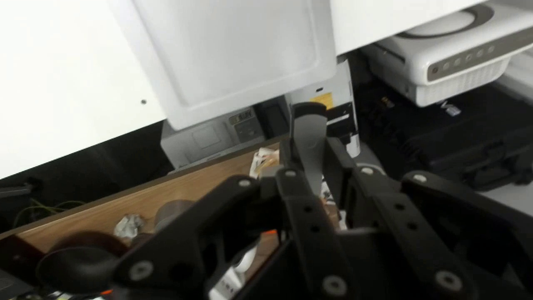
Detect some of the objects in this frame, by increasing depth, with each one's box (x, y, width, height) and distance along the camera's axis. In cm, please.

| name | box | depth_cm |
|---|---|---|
| white plastic tray | [109, 0, 227, 130] | 28.1 |
| crumpled plastic wrapper | [249, 148, 30, 31] | 64.1 |
| crumpled plastic wrapper | [114, 214, 31, 25] | 65.6 |

